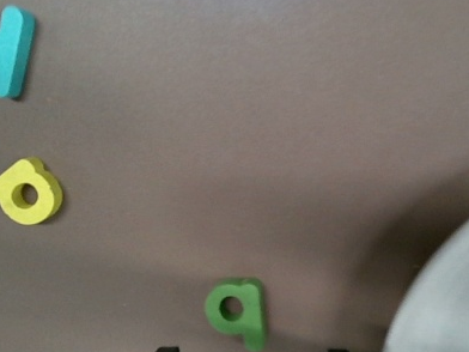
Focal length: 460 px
The point at (x=430, y=120) is how far from the camera, in centimeters?
Approximately 18 centimeters.
The point at (x=141, y=346) is how far from the camera, in centimeters?
Approximately 22 centimeters.
The point at (x=373, y=175) is how far from the camera, in centimeters?
Approximately 19 centimeters.
The point at (x=403, y=149) is how far from the camera, in centimeters?
Approximately 18 centimeters.
The point at (x=270, y=150) is how far from the camera, in centimeters?
Approximately 19 centimeters.
The point at (x=425, y=236) is how far from the camera, in centimeters?
Approximately 19 centimeters.
How far does the point at (x=365, y=184) lie from the point of view of this shot, in centimeters?
Approximately 19 centimeters.
From the point at (x=403, y=149), how far is the point at (x=365, y=184), in centimeters?
Approximately 2 centimeters.
